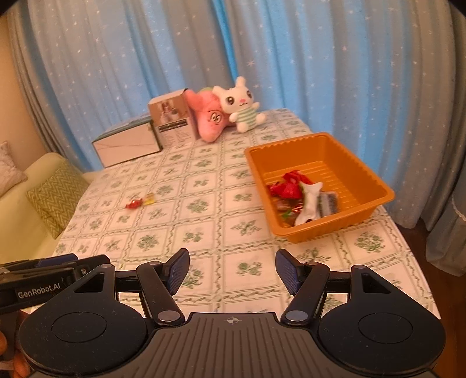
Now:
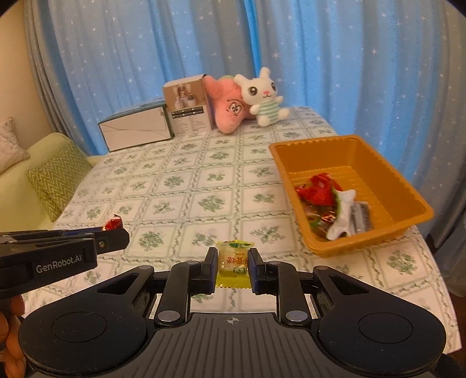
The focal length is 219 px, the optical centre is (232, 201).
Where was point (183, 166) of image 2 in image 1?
[171, 176]
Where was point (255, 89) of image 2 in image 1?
[232, 98]
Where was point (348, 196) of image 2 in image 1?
[315, 188]
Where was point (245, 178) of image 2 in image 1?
[227, 181]
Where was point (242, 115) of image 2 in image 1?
[223, 124]
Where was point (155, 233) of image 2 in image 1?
[151, 236]
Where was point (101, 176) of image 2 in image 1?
[99, 190]
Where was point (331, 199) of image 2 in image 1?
[299, 192]
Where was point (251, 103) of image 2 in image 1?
[230, 112]
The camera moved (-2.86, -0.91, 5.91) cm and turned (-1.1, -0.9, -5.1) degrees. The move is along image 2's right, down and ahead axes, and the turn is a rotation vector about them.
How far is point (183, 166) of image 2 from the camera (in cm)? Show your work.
Same point in image 1: (171, 176)
Lens distortion: small
Corrected for the turn = (171, 176) rotated by (1.1, 0.9, 5.1) degrees = (177, 167)
Parallax in x = 177 − 183 = -6 px, too small to triangulate
Depth by eye ≈ 54.1 cm
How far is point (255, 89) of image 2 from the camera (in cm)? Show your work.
Same point in image 1: (232, 98)
Lens distortion: too large to triangulate
Depth by eye ≈ 59.3 cm
